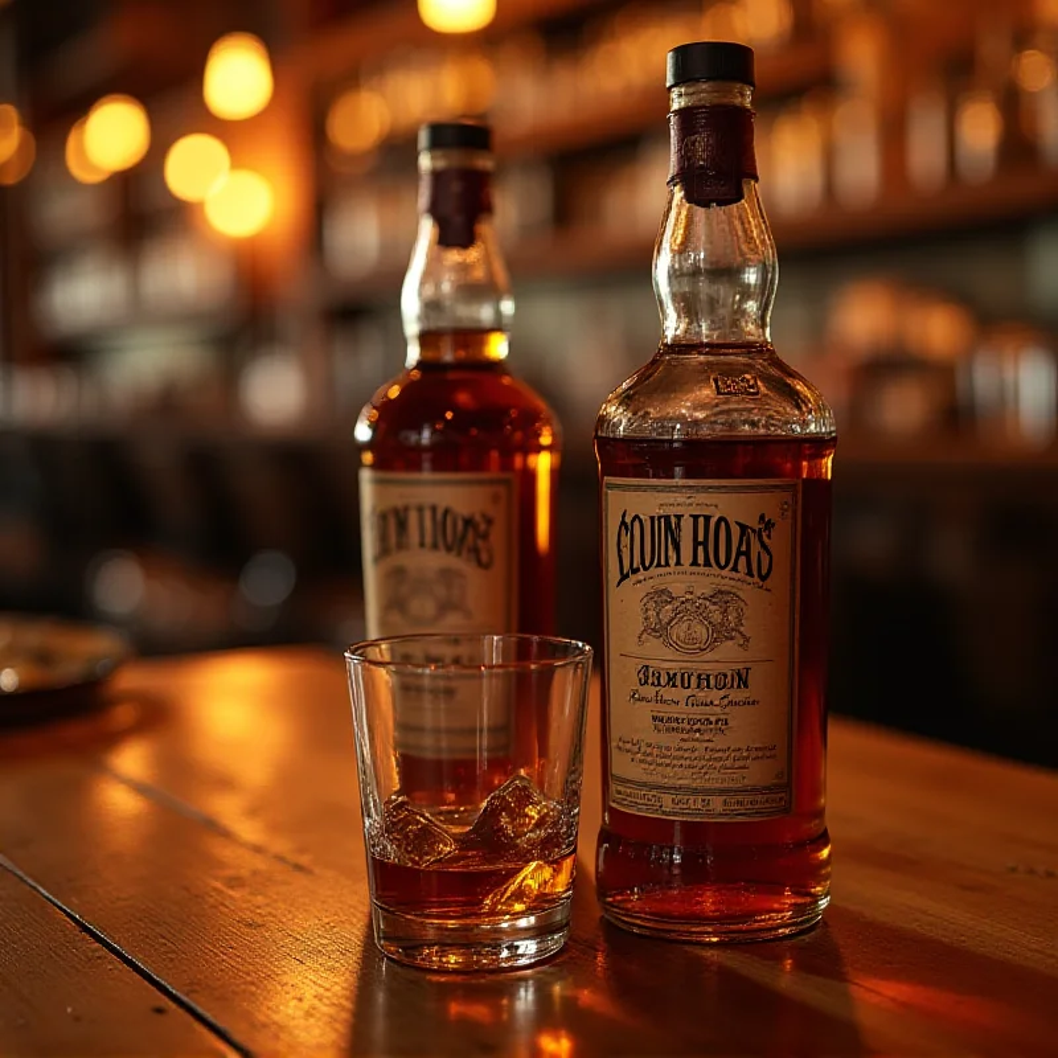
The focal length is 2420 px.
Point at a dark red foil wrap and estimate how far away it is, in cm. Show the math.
Pixel: (712, 154)
Opposite edges: (710, 106), (713, 205)
Size in the image = sqrt((713 - 710)^2 + (205 - 106)^2) = 99 px
Physical size: about 3.3 cm
Depth = focal length * physical size / size in the image = 2420 * 3.3 / 99 = 80.7 cm
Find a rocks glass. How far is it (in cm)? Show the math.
Pixel: (470, 794)
Opposite edges: (470, 635), (472, 968)
Size in the image = sqrt((472 - 470)^2 + (968 - 635)^2) = 333 px
Physical size: about 10.7 cm
Depth = focal length * physical size / size in the image = 2420 * 10.7 / 333 = 77.8 cm
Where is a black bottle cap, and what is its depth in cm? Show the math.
Pixel: (710, 64)
Opposite edges: (667, 65), (751, 62)
Size in the image = sqrt((751 - 667)^2 + (65 - 62)^2) = 84 px
Physical size: about 2.8 cm
Depth = focal length * physical size / size in the image = 2420 * 2.8 / 84 = 80.7 cm
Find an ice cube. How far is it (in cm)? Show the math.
Pixel: (517, 819)
Opposite edges: (471, 827), (561, 815)
Size in the image = sqrt((561 - 471)^2 + (827 - 815)^2) = 91 px
Physical size: about 2.9 cm
Depth = focal length * physical size / size in the image = 2420 * 2.9 / 91 = 77.1 cm
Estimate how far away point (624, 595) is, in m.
0.804
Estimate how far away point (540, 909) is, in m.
0.771
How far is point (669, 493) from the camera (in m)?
0.790
